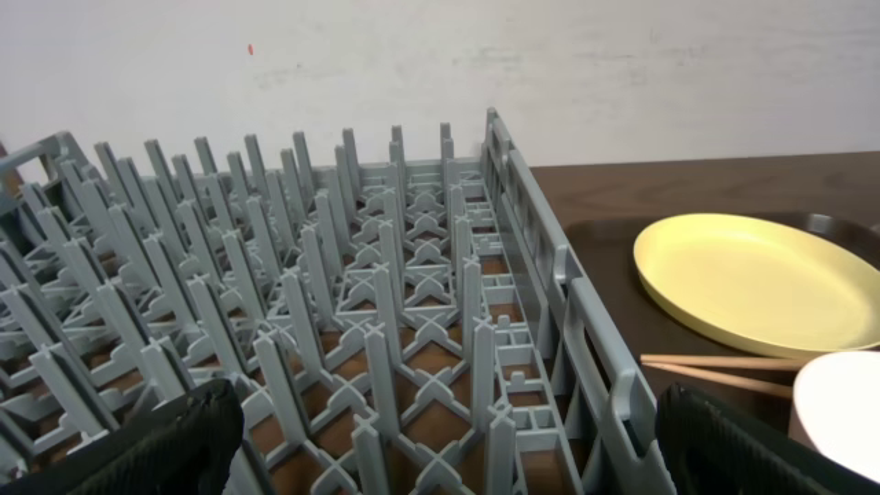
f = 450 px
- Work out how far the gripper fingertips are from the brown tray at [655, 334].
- ~28.3 centimetres
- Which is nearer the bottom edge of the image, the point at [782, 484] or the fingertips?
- the point at [782, 484]
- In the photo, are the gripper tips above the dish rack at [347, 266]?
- no
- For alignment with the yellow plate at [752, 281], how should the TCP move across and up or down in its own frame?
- right 26.3 centimetres and down 11.8 centimetres
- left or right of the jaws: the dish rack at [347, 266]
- left
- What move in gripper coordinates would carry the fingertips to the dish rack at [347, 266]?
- left 9.2 centimetres, down 12.9 centimetres and forward 30.2 centimetres
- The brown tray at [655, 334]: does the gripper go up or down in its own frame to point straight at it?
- down
